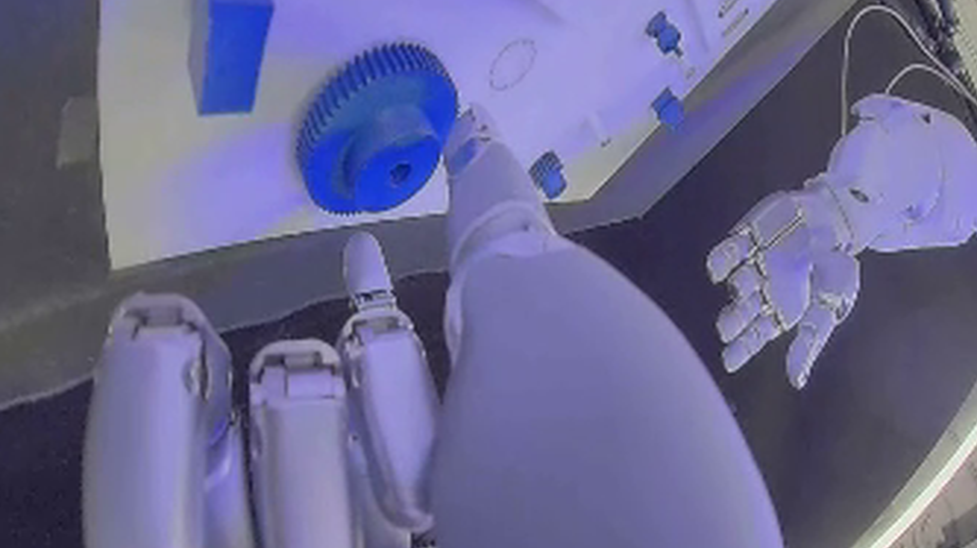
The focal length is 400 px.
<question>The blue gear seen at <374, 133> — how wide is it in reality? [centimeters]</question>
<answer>roughly 5.7 cm</answer>
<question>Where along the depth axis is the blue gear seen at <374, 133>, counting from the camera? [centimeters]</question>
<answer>roughly 11.9 cm</answer>
